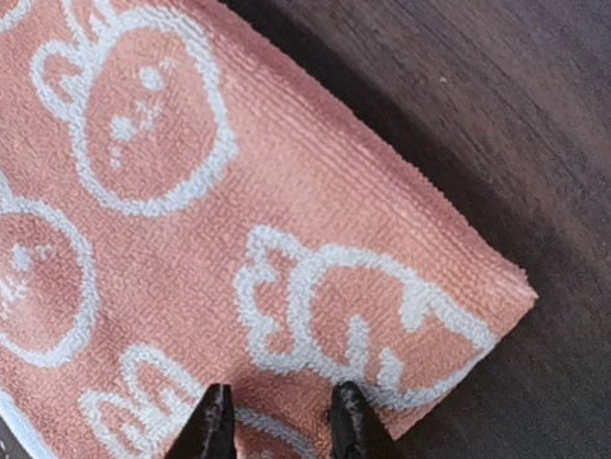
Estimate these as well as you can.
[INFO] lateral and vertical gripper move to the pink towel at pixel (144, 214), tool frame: left: 3.2 cm, up: 4.0 cm
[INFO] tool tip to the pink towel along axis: 2.0 cm
